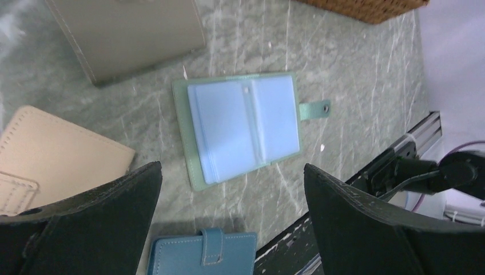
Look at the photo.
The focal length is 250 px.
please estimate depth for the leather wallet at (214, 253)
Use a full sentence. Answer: From where the picture was taken, the leather wallet at (214, 253) is about 22.6 centimetres away.
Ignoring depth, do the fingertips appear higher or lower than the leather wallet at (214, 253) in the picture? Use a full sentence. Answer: The fingertips are higher in the picture.
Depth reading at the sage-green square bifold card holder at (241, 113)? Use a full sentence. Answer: The sage-green square bifold card holder appears at a camera distance of 25.9 centimetres.
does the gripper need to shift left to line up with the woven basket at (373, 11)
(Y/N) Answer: N
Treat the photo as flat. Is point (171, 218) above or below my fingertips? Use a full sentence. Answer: In the photo, point (171, 218) is below the fingertips.
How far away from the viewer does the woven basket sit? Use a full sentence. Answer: From the viewpoint of this photo, the woven basket is 36.6 centimetres away.
